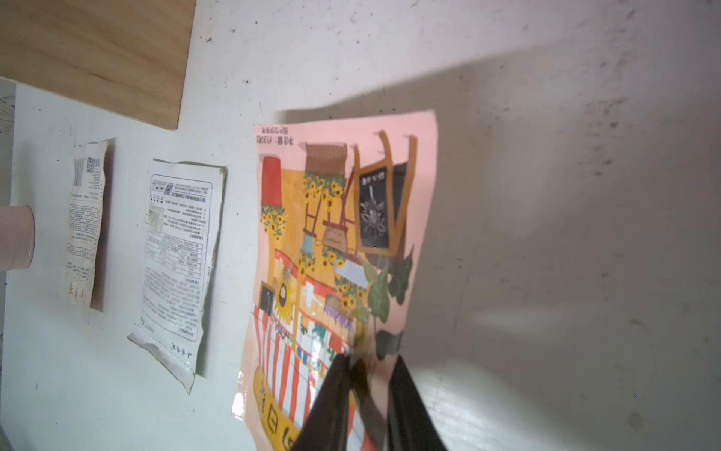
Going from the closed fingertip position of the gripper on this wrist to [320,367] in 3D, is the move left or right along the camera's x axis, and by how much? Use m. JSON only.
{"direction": "left", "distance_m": 0.018}

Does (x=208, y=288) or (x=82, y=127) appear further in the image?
(x=82, y=127)

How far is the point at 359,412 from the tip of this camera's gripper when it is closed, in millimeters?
13

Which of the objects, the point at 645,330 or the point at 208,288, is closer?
the point at 645,330

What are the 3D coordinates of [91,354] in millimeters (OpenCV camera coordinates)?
(-288, 129, 267)

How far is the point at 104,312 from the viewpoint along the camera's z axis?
0.829 feet

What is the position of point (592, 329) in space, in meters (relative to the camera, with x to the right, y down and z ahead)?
(0.077, 0.033, 0.085)

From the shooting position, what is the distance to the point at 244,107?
0.536 feet

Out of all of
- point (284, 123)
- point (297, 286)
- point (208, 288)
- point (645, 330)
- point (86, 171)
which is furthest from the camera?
point (86, 171)

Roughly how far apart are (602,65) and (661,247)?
0.058 metres

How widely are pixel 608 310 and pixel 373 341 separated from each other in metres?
0.078

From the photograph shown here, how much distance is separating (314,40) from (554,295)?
15.7 centimetres

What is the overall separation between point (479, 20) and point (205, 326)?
226mm

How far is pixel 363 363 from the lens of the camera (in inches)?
3.47

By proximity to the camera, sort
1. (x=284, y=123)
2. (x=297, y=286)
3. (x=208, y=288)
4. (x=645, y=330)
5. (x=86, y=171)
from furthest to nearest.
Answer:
(x=86, y=171) → (x=208, y=288) → (x=284, y=123) → (x=297, y=286) → (x=645, y=330)

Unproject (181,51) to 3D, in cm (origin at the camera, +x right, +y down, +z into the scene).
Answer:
(-13.8, -12.3, 19.2)

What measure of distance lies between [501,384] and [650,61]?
4.45 inches

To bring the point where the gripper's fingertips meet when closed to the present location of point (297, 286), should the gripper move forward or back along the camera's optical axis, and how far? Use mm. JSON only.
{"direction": "forward", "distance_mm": 25}

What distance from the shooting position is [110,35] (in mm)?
160

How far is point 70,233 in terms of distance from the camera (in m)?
0.298

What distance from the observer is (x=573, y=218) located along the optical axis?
87 mm

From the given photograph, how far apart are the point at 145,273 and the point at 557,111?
0.977ft

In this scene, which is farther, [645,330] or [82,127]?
[82,127]

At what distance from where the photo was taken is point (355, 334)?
9.2cm

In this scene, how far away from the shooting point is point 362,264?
0.302ft

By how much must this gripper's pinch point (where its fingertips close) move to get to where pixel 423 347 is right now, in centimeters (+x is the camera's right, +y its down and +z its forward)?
(2.6, 0.0, 1.6)

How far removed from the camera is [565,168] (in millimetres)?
88
